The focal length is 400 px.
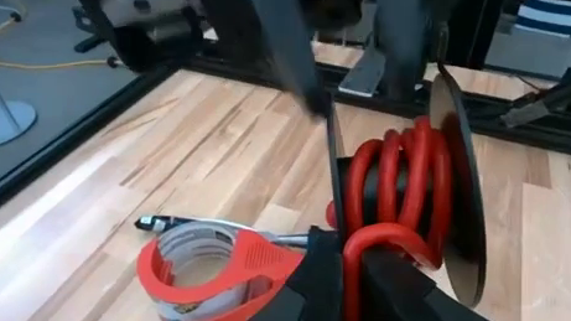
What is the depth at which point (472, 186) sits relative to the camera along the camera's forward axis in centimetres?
9.8

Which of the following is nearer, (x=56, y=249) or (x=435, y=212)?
(x=435, y=212)

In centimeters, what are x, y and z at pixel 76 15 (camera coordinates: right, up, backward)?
(-151.5, 104.7, -300.0)

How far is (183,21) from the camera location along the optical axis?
17.0 cm

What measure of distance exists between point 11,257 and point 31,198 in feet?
0.273

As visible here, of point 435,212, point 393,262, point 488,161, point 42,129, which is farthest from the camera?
point 42,129

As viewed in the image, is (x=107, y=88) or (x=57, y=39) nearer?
(x=107, y=88)

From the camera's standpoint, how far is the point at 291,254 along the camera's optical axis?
1.043ft

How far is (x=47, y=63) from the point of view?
255.1 cm

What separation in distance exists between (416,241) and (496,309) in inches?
12.25

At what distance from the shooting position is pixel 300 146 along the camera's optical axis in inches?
20.64

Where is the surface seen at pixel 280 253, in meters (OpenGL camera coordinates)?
(-0.004, -0.075, -0.319)

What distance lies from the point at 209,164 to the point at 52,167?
0.193 m

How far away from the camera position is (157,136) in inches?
21.48

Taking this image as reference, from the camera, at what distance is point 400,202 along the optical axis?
10.8cm

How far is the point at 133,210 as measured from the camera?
1.451 feet

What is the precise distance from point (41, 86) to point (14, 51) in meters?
0.602
